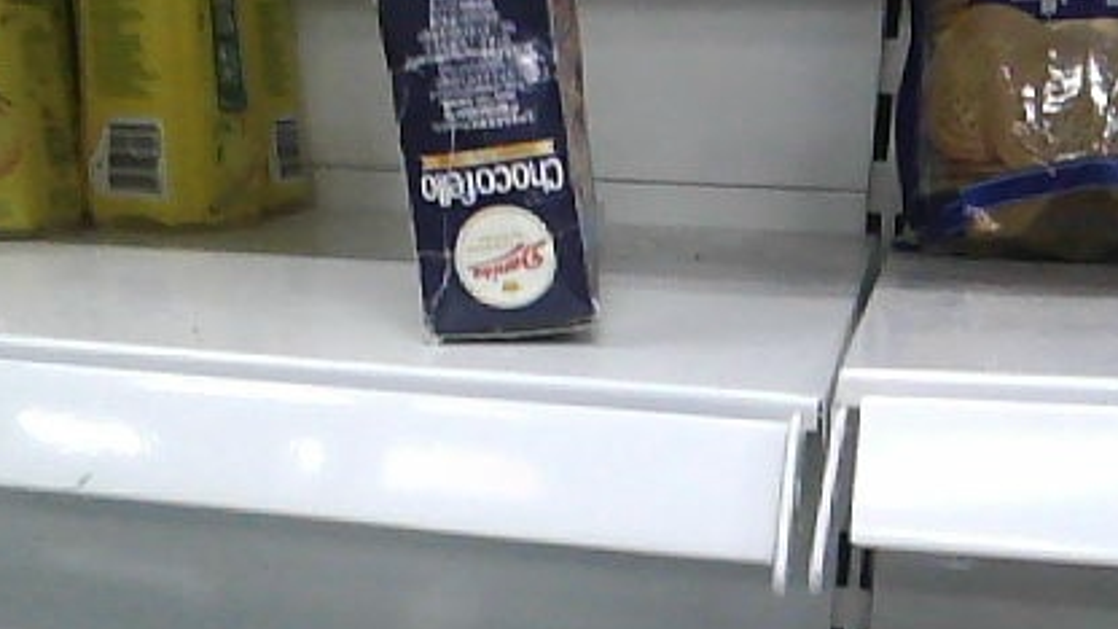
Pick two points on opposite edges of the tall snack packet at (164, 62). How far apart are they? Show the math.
True size ≈ 6.2 cm
Opposite edges: (81, 68), (245, 57)
Size in the image = √((245 − 81)² + (68 − 57)²) = 164 px
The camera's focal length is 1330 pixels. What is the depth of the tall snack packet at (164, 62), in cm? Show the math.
Depth = focal length × true size ÷ size in the image = 1330 × 6.2 ÷ 164 = 50.3 cm
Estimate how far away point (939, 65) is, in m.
0.485
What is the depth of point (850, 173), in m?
0.583
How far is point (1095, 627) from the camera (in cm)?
62.0
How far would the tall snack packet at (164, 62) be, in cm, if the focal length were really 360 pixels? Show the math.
Depth = focal length × true size ÷ size in the image = 360 × 6.2 ÷ 164 = 13.6 cm
